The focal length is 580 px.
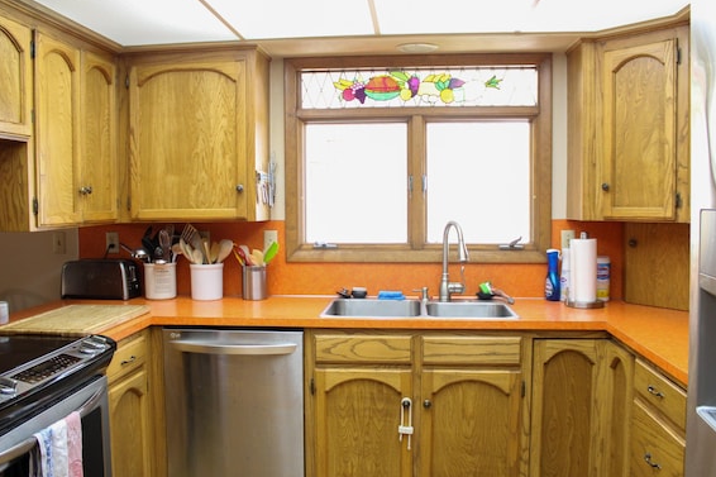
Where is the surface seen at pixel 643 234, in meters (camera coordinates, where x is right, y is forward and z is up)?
(1.32, 2.71, 0.02)

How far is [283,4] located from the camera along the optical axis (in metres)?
2.15

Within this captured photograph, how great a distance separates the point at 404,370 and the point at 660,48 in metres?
1.64

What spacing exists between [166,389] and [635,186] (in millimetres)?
2124

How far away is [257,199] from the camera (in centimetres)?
266

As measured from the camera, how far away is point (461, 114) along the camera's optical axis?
2844 mm

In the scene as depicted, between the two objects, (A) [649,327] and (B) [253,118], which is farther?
(B) [253,118]

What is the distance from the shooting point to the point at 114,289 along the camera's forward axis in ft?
8.90

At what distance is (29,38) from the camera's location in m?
2.07

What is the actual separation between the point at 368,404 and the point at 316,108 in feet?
4.83

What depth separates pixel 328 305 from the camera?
8.63 feet

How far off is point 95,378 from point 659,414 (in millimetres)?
1803

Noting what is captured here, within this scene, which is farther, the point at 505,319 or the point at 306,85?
the point at 306,85

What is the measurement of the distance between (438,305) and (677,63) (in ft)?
4.54

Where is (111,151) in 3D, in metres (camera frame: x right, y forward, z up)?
(-1.14, 2.64, 0.40)

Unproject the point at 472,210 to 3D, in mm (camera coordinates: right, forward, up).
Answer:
(574, 2910, 140)

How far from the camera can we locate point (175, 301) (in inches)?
107

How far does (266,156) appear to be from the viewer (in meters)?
2.85

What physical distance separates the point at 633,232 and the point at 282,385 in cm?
177

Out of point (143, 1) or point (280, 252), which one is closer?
point (143, 1)

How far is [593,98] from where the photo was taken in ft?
8.29
